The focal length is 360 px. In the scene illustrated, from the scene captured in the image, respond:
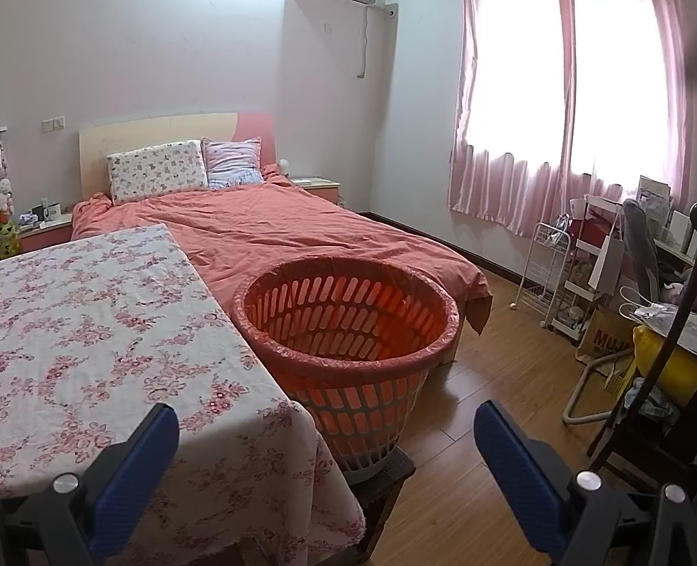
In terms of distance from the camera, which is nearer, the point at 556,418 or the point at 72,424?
the point at 72,424

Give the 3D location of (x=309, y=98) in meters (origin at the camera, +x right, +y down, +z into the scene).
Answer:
(-0.313, -1.582, 2.787)

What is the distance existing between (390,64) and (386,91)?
283 millimetres

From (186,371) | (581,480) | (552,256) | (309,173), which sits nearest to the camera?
(581,480)

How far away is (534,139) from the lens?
2.067 m

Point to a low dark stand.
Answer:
[383,489]

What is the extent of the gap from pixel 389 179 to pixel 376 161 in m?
0.248

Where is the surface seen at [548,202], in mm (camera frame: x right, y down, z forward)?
(1295, -535, 2043)

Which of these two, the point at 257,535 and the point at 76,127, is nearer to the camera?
the point at 257,535

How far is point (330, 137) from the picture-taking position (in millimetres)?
3053

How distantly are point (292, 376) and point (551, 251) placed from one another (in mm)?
2301

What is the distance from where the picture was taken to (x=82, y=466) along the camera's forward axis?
165 millimetres

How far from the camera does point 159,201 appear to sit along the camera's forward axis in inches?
77.28

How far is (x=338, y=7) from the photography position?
8.365ft

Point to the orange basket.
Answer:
[348, 331]

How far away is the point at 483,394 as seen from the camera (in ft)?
4.411

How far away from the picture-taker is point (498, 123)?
2.266m

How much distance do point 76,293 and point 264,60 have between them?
8.987ft

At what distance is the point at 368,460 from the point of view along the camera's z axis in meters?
0.442
